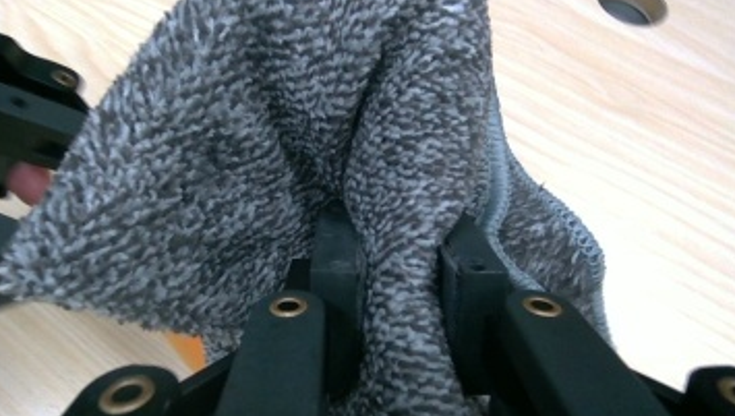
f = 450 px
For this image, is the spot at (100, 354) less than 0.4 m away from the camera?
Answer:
Yep.
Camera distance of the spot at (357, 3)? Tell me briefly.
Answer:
The spot at (357, 3) lies at roughly 0.079 m from the camera.
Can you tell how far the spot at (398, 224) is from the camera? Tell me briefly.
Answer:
The distance between the lens and the spot at (398, 224) is 0.085 m.
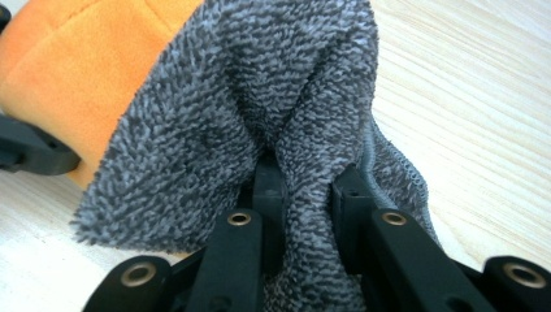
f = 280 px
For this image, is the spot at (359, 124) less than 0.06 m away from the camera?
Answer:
Nope.
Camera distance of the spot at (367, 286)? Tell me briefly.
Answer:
The spot at (367, 286) lies at roughly 0.070 m from the camera.
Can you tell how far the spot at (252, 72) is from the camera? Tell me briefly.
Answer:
The distance between the lens and the spot at (252, 72) is 0.078 m.
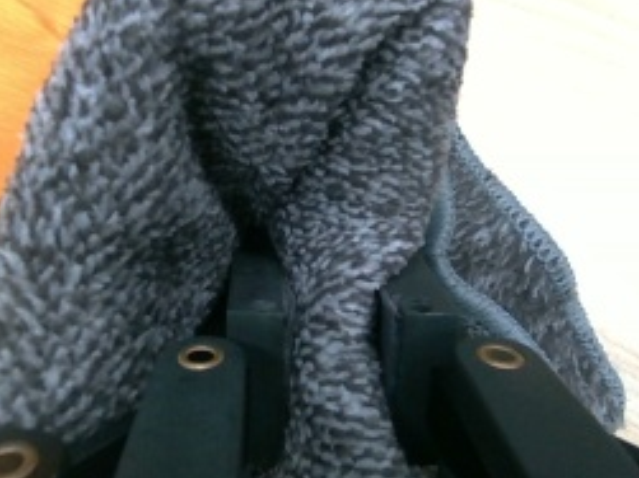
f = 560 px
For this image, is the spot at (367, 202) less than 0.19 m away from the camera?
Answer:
Yep.
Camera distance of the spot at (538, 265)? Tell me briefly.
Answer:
The spot at (538, 265) lies at roughly 0.131 m from the camera.
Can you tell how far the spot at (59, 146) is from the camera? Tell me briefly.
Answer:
The distance between the lens and the spot at (59, 146) is 0.063 m.
